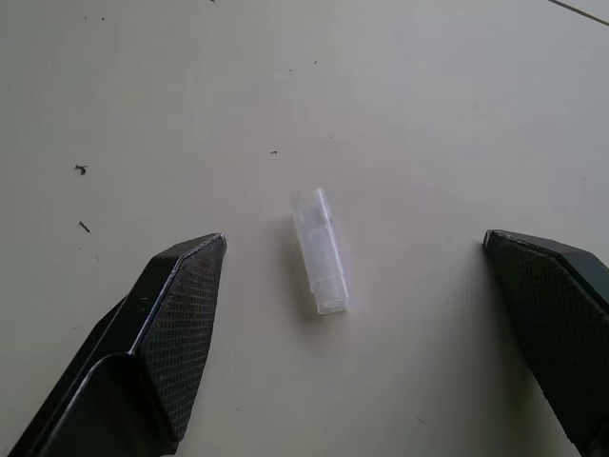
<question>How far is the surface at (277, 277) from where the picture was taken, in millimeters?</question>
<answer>About 102 millimeters.</answer>
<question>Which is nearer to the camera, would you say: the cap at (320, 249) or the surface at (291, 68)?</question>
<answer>The cap at (320, 249) is nearer the lens.</answer>
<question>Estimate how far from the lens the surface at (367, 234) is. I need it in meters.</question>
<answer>That's 0.106 meters.</answer>
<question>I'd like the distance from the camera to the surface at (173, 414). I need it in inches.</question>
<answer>The surface at (173, 414) sits about 2.7 inches away.</answer>
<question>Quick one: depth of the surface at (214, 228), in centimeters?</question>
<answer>Roughly 11.0 centimeters.</answer>
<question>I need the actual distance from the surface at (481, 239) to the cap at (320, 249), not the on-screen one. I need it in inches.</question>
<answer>I get 1.8 inches.</answer>
